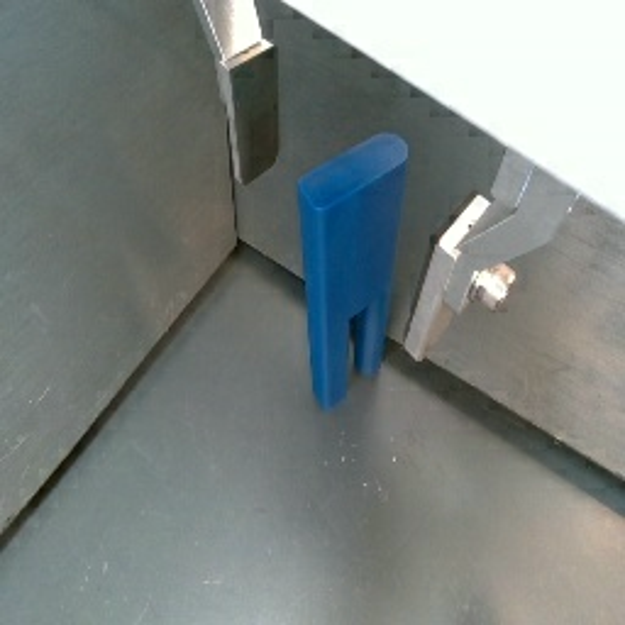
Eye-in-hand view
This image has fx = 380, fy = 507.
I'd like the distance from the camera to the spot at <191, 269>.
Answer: About 227 mm.
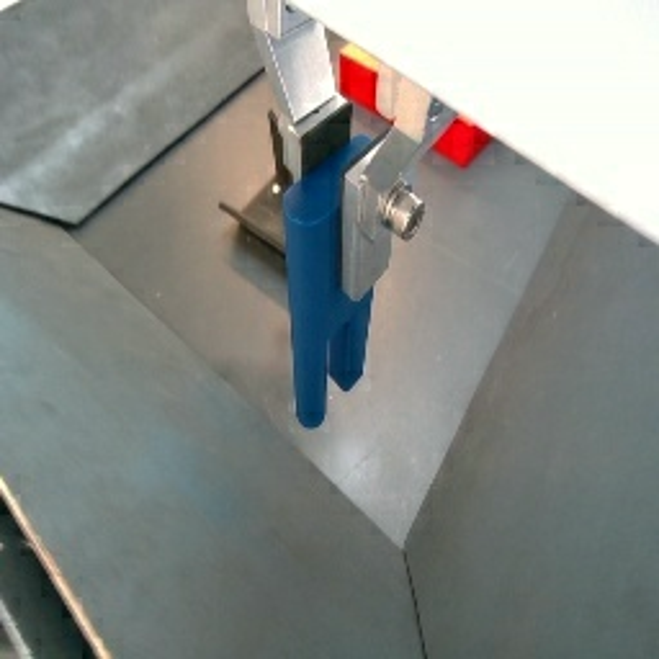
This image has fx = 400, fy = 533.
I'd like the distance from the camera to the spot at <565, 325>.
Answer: About 343 mm.
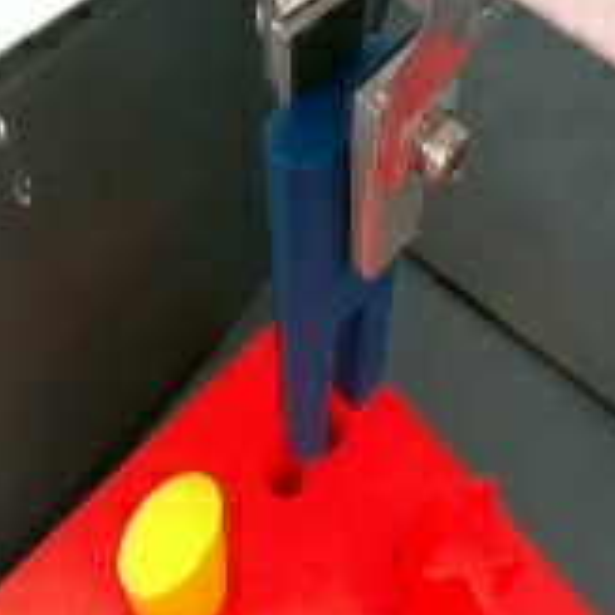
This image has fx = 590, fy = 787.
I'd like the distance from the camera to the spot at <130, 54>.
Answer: About 242 mm.
